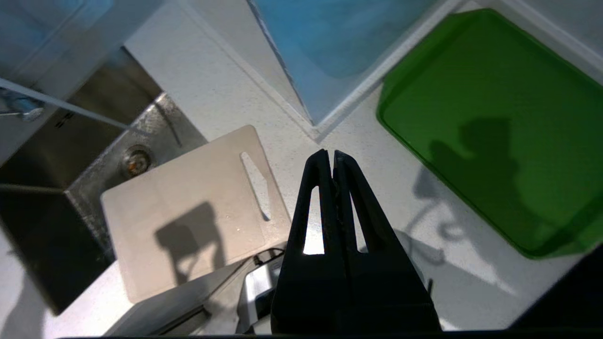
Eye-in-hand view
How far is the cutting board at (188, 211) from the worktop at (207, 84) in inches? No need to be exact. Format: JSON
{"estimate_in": 12}
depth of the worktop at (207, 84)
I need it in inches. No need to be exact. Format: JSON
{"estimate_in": 28}
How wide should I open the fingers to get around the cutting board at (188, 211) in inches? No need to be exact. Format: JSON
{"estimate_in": 10}
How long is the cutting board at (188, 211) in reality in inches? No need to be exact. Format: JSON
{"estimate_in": 15}
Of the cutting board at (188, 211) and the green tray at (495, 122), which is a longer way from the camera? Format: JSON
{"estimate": "cutting board"}
